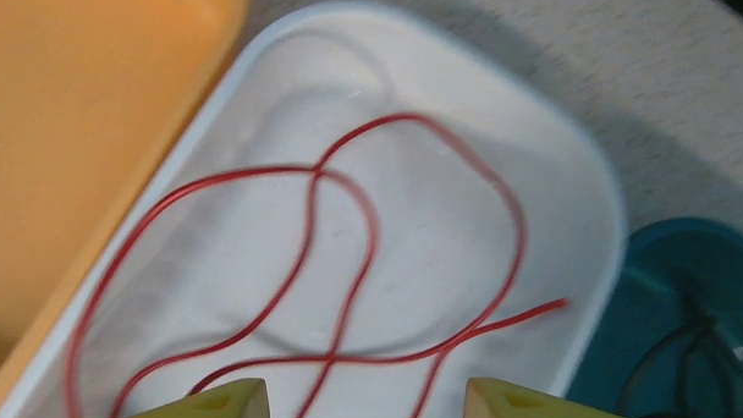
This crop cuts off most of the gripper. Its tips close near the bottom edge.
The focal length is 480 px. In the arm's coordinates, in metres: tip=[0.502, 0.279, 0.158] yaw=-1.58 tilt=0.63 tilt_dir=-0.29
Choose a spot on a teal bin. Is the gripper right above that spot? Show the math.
Teal bin: pixel (677, 282)
Where the gripper would land: (308, 338)
Gap right in the picture ≈ 0.189 m
Gap up in the picture ≈ 0.025 m
Picture right, in the arm's axes = (cos(yaw), sin(yaw)) = (cos(-1.58), sin(-1.58)) = (-0.009, -1.000)
Picture up, in the arm's axes = (-sin(yaw), cos(yaw)) = (1.000, -0.009)
Move = gap right × picture right + gap up × picture up = 0.189 × (-0.009, -1.000) + 0.025 × (1.000, -0.009) = (0.023, -0.189) m
New position = tip + move = (0.502, 0.279) + (0.023, -0.189) = (0.525, 0.090) m
Length of the move = √(0.023² + (-0.189)²) = 0.190 m
Lined up (within 0.02 m)? 0.190 ≥ 0.02, so no
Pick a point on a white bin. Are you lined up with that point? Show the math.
White bin: pixel (601, 232)
Where the gripper would land: (308, 338)
Gap right in the picture ≈ 0.110 m
Gap up in the picture ≈ 0.044 m
Picture right, in the arm's axes = (cos(yaw), sin(yaw)) = (cos(-1.58), sin(-1.58)) = (-0.009, -1.000)
Picture up, in the arm's axes = (-sin(yaw), cos(yaw)) = (1.000, -0.009)
Move = gap right × picture right + gap up × picture up = 0.110 × (-0.009, -1.000) + 0.044 × (1.000, -0.009) = (0.043, -0.110) m
New position = tip + move = (0.502, 0.279) + (0.043, -0.110) = (0.545, 0.169) m
Length of the move = √(0.043² + (-0.110)²) = 0.118 m
Lined up (within 0.02 m)? 0.118 ≥ 0.02, so no
